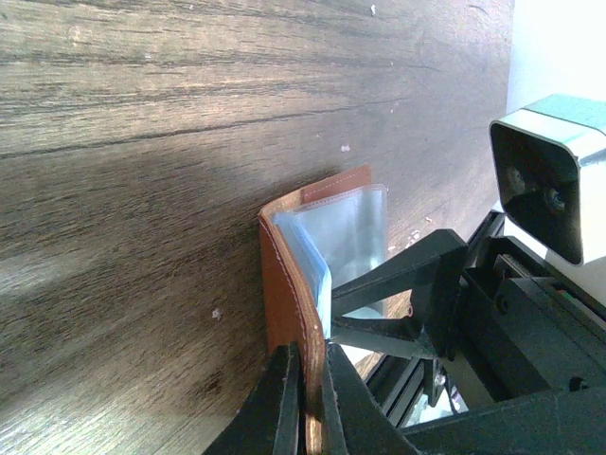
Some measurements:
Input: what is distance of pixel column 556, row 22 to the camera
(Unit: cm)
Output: It's roughly 52.4cm from the lens.
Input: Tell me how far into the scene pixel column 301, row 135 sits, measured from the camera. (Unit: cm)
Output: Around 16.3cm.
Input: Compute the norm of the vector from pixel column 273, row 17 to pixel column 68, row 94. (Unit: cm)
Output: About 8.3cm, straight-line.
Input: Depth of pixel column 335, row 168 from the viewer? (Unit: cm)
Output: It's roughly 18.8cm from the lens.
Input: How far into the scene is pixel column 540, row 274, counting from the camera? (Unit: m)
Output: About 0.149m.
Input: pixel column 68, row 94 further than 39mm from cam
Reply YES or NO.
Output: YES
